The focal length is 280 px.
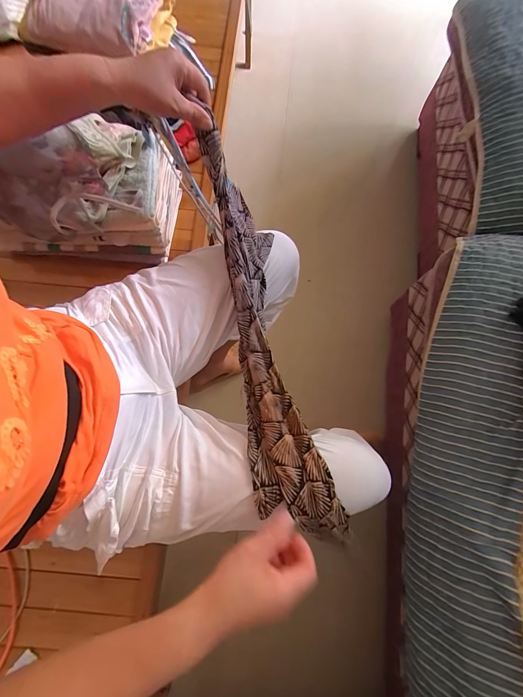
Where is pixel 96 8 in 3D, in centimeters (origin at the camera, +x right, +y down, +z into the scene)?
(-26.6, -54.9, 45.9)

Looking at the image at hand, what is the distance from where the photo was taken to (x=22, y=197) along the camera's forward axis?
380 millimetres

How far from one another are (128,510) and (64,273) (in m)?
0.475

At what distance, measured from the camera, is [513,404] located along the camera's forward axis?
44.8 centimetres

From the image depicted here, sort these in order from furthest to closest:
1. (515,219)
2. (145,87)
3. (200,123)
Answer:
(515,219) > (200,123) > (145,87)

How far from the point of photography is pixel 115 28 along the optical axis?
451 millimetres

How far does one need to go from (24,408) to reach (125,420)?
167mm

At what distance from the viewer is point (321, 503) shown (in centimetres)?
34.5

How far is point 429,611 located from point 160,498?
455mm

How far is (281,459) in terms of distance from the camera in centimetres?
36.0

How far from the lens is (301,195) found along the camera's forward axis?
4.899ft

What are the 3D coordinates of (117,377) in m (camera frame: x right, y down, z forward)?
(-0.177, 0.036, 0.349)

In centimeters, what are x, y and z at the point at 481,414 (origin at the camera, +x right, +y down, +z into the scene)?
(35.6, 10.7, 45.9)

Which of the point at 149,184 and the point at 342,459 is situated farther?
the point at 149,184

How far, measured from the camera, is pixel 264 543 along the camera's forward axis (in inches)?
11.14

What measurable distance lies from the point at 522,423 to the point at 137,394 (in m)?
0.571

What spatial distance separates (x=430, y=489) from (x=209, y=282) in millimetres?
494

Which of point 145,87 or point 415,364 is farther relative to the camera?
point 415,364

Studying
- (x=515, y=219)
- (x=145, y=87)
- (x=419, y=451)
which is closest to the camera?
(x=145, y=87)

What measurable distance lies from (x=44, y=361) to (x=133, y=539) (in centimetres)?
25.3

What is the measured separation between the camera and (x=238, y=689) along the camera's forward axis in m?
0.681

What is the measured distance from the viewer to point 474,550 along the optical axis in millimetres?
409

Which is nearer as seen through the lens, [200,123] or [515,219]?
[200,123]
